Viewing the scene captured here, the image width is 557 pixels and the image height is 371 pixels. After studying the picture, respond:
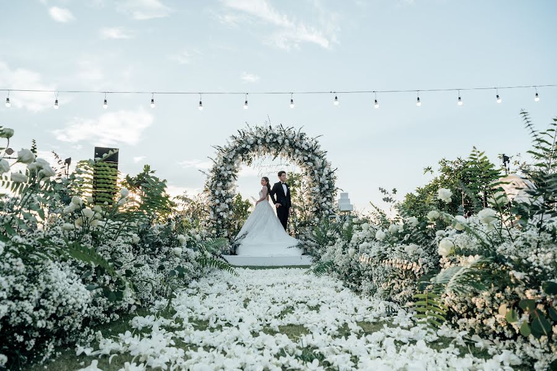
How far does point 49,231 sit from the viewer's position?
9.64ft

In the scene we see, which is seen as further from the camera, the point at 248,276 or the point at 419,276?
the point at 248,276

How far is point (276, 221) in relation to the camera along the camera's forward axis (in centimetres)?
1064

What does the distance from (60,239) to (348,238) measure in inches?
154

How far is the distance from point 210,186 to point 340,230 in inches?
208

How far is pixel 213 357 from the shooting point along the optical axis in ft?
7.14

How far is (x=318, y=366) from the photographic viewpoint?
2.12 meters

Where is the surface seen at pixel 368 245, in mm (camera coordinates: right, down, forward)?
(1067, 715, 4297)

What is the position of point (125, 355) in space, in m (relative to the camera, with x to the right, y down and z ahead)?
(-0.95, 1.05, 2.24)

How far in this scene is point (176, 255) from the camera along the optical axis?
4.31 m

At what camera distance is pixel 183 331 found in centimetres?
273

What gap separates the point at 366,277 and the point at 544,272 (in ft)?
7.97

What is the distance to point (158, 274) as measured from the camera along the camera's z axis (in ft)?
12.3

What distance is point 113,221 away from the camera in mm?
3160

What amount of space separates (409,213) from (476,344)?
1.35m

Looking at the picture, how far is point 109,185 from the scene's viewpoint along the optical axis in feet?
11.9

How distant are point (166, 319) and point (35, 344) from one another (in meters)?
1.16

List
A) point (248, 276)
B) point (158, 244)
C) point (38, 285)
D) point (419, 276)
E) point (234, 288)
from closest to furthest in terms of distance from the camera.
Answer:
1. point (38, 285)
2. point (419, 276)
3. point (158, 244)
4. point (234, 288)
5. point (248, 276)

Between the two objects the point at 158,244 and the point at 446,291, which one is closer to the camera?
the point at 446,291

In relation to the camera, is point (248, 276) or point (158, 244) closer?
point (158, 244)

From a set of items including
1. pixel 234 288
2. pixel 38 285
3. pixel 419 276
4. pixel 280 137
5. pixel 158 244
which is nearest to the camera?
pixel 38 285

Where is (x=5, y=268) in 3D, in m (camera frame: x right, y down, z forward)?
(-1.38, 0.42, 1.83)

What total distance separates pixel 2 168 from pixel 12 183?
2.62 feet
